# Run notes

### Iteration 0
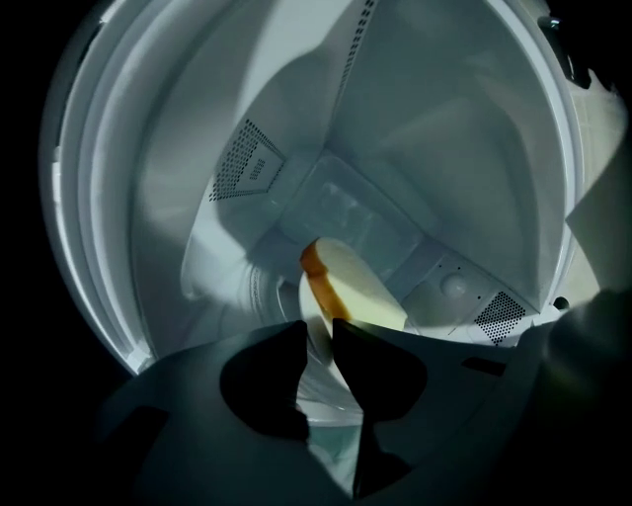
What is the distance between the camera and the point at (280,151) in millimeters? 144 millimeters
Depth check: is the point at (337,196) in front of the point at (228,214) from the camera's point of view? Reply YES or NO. NO
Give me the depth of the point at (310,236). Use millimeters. 283 millimeters

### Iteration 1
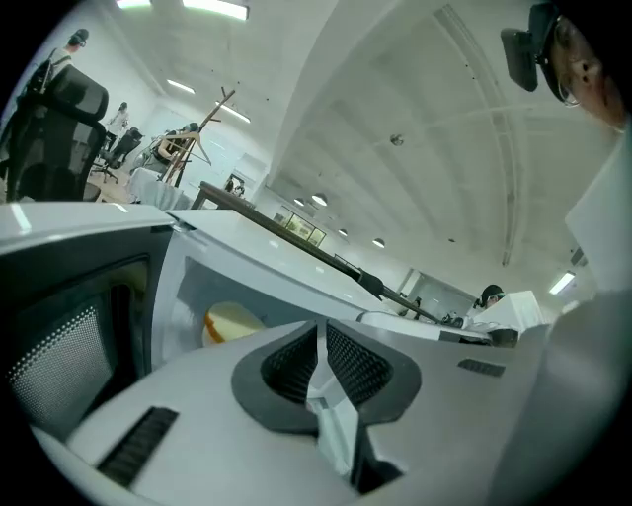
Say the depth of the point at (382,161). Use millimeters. 2871 millimeters
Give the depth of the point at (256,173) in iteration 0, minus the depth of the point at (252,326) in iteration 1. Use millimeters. -140 millimeters
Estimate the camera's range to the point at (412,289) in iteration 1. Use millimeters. 5310 millimeters
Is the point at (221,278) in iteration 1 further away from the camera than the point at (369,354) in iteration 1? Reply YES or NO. YES
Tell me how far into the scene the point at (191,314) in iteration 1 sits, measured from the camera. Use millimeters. 224 millimeters
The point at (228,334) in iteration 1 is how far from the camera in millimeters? 215 millimeters
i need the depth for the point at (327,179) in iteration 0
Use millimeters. 245 millimeters
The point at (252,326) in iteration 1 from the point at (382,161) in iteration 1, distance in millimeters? 3710 millimeters
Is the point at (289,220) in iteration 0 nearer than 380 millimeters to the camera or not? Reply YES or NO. YES
